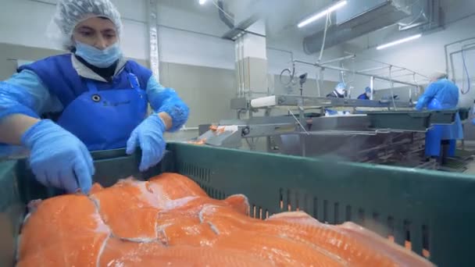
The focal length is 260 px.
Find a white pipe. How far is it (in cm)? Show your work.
Pixel: (243, 67)
Opposite edges: (241, 36), (244, 96)
Span in pixels = sqrt((244 - 241)^2 + (96 - 36)^2) = 60 px
True span: about 71.6 cm
Depth = focal length * true span / span in pixels = 260 * 71.6 / 60 = 310.3 cm
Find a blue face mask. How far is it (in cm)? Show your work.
Pixel: (98, 55)
Opposite edges: (76, 51), (120, 57)
Span in pixels = sqrt((120 - 76)^2 + (57 - 51)^2) = 44 px
True span: about 16.3 cm
Depth = focal length * true span / span in pixels = 260 * 16.3 / 44 = 96.3 cm
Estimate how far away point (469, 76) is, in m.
3.856
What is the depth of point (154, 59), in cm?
278.5
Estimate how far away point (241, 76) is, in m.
3.179
